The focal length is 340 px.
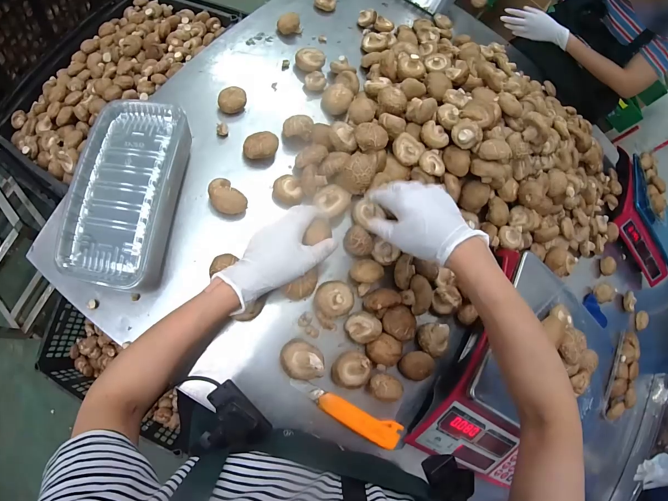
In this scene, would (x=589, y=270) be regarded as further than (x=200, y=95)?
Yes

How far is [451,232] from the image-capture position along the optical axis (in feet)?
1.05

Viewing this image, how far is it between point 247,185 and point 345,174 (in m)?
0.14

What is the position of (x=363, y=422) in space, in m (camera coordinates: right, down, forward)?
(0.040, 0.223, 0.402)

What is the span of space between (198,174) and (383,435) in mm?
437

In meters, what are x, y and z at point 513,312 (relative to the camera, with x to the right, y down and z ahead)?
(0.171, 0.059, 0.287)

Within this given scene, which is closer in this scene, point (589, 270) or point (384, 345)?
point (384, 345)

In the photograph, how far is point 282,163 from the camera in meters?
0.48

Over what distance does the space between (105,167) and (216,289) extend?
0.23 meters

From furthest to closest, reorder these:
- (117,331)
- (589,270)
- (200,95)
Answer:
(589,270) > (200,95) > (117,331)

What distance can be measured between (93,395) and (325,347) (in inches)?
11.43

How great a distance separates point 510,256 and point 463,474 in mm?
316

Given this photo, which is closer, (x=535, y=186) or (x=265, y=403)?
(x=265, y=403)

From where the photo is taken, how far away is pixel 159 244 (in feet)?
1.21

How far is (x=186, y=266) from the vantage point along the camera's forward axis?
1.358 feet

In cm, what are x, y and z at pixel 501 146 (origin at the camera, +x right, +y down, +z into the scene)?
(24.1, -14.7, 42.6)

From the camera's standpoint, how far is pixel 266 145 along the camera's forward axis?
44.5cm

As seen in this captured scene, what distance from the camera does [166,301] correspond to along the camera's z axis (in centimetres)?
40.1

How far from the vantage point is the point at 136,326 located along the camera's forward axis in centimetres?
37.7

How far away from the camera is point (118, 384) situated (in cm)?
25.7

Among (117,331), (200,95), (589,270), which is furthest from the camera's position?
(589,270)

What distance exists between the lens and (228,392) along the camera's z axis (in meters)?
0.31

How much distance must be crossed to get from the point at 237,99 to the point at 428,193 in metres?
0.31
